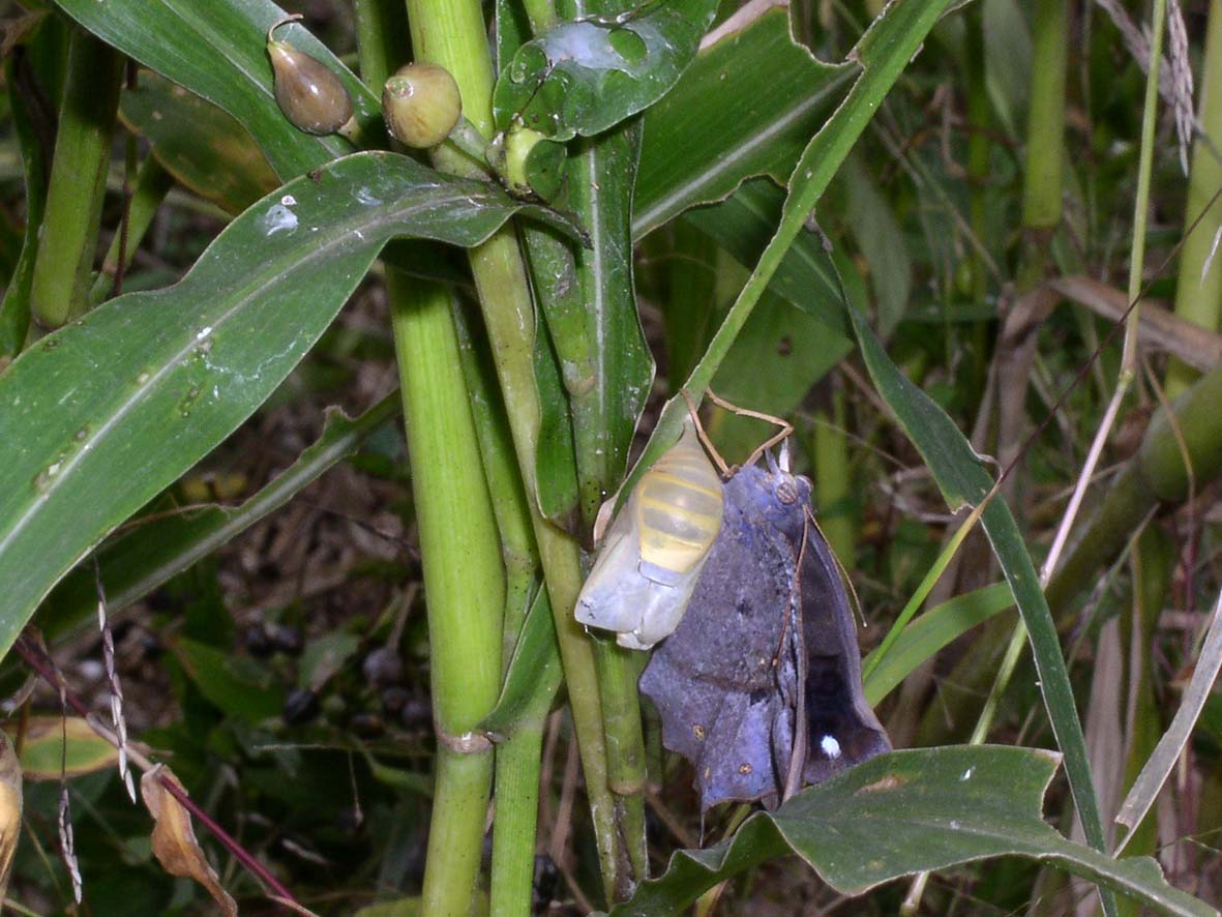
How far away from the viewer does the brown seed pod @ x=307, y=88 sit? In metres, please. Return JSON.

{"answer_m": 0.183}

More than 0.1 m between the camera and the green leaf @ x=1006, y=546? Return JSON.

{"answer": true}

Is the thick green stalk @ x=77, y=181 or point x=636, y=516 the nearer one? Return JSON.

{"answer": "point x=636, y=516"}

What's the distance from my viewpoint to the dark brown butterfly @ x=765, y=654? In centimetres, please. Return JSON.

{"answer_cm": 19.5}

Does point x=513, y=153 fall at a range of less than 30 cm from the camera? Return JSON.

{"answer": true}

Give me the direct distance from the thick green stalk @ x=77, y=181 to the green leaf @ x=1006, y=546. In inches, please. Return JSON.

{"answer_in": 4.9}

